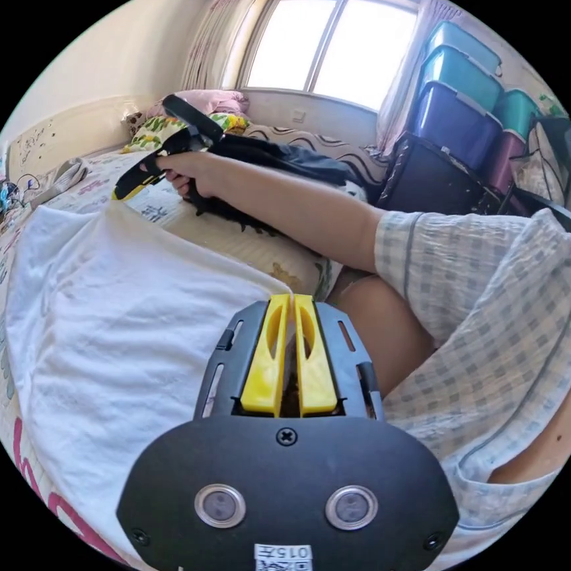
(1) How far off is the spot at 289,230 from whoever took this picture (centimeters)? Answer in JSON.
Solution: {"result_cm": 28.3}
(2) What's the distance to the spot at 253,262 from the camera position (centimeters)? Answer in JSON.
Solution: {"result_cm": 27.5}
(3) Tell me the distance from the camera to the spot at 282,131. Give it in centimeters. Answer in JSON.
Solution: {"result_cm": 109.6}
